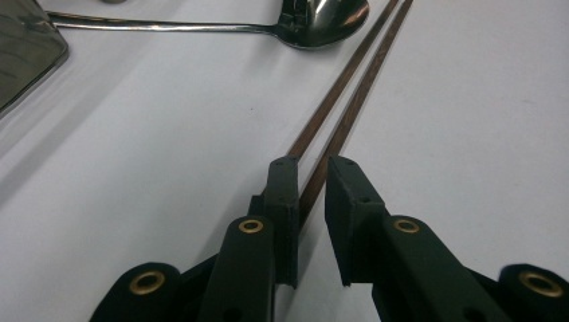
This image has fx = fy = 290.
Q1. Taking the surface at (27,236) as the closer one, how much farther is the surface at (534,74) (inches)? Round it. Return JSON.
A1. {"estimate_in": 2}

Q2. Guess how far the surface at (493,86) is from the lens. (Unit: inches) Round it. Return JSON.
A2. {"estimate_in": 6}

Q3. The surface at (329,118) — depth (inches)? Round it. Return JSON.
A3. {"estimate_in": 6}

